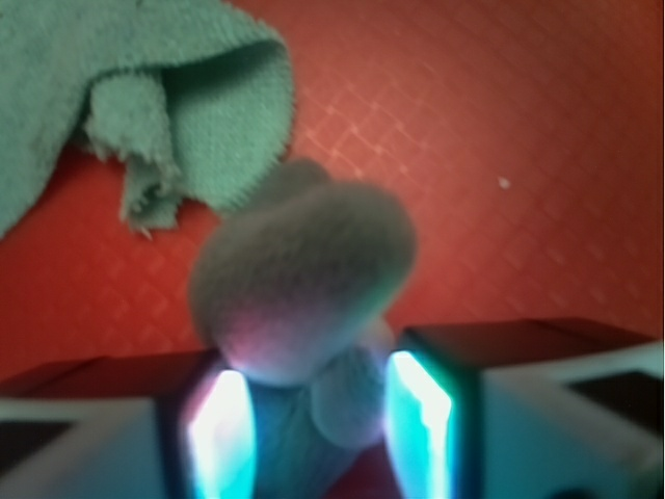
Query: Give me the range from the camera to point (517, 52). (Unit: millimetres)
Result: 87 millimetres
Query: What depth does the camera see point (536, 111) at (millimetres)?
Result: 87 millimetres
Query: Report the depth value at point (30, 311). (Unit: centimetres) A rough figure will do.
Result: 9 centimetres
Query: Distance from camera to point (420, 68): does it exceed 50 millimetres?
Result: yes
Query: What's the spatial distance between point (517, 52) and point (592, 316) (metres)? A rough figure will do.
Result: 0.07 metres
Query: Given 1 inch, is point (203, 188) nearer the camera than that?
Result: no
